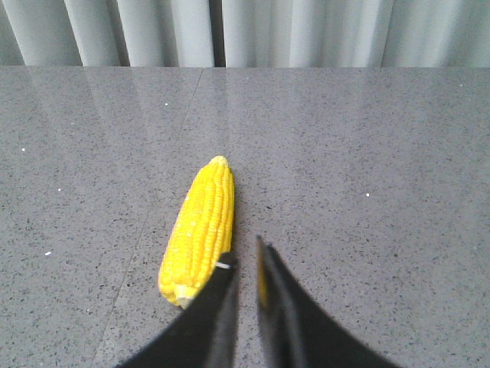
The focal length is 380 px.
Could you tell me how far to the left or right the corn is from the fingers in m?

left: 0.037

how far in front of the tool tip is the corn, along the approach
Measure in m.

0.166

